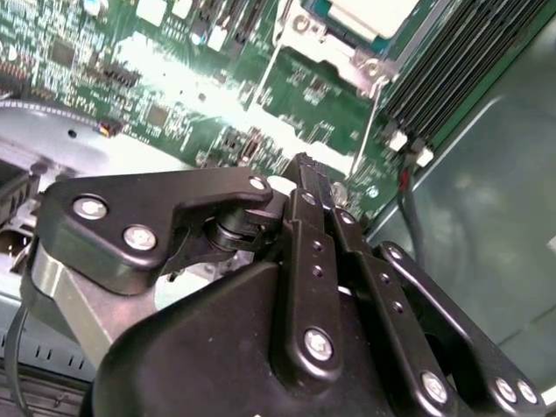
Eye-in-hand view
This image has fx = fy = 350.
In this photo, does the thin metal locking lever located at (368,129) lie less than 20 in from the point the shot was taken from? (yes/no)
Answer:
yes
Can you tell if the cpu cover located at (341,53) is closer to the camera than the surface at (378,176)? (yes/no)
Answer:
yes
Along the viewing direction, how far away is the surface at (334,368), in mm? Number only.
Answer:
62
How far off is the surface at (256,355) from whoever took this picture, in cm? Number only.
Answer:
6.4
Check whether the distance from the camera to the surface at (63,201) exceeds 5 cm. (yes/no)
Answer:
yes
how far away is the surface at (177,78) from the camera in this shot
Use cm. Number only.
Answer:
19.8
